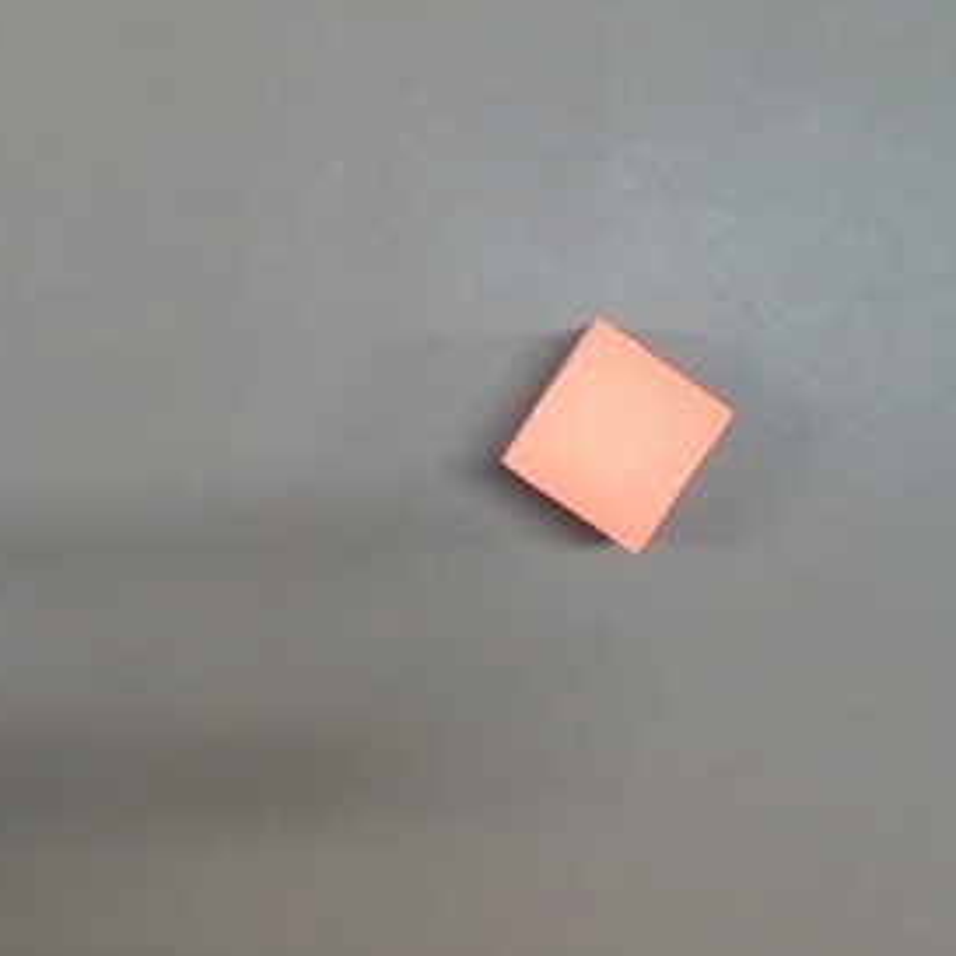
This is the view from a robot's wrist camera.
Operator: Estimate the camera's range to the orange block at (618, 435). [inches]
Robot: 19.2
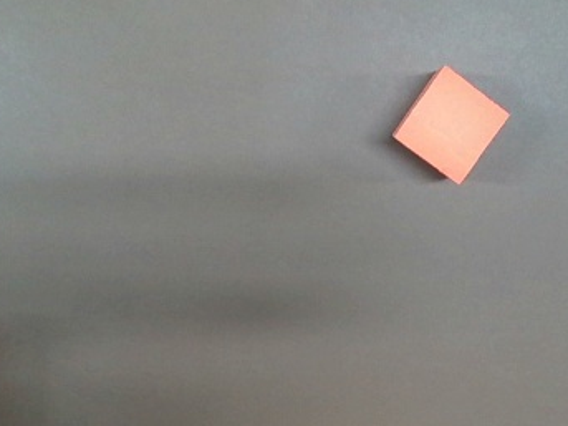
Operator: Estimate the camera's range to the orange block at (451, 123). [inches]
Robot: 18.2
